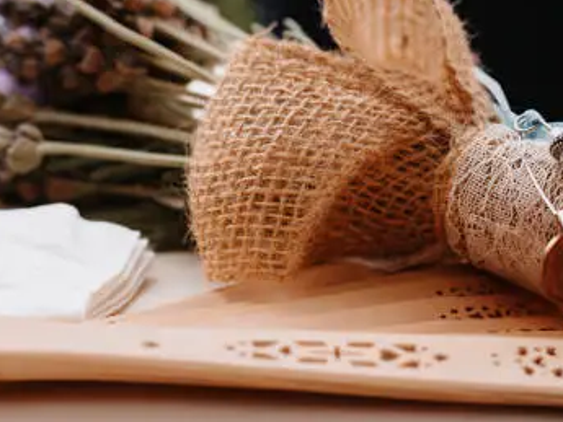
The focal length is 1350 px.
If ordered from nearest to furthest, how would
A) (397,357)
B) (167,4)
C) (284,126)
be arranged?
(397,357)
(284,126)
(167,4)

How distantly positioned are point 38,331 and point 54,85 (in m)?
0.27

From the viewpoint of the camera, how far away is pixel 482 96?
2.03 feet

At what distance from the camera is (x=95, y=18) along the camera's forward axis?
2.27ft

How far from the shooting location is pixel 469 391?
0.47 m

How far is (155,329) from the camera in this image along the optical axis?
0.50 metres

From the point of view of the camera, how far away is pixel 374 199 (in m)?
0.62

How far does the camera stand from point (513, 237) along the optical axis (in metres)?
0.55

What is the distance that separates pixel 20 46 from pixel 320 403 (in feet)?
1.03

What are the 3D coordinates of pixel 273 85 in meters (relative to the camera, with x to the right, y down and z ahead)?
(0.00, -0.06, 0.61)

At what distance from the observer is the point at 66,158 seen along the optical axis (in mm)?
764

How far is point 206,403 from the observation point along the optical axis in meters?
0.50

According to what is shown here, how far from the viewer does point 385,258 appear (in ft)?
2.11

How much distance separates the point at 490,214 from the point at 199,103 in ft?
0.62

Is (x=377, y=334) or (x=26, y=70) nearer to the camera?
(x=377, y=334)

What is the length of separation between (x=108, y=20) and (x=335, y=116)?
0.49 ft

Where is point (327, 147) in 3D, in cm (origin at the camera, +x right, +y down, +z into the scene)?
(2, -3, 59)

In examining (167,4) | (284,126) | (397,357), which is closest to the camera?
(397,357)

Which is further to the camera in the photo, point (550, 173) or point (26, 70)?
point (26, 70)

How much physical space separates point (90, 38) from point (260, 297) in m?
0.20

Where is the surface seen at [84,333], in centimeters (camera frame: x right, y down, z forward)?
(-7, 4, 50)

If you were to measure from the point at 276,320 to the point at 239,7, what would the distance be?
2356 millimetres
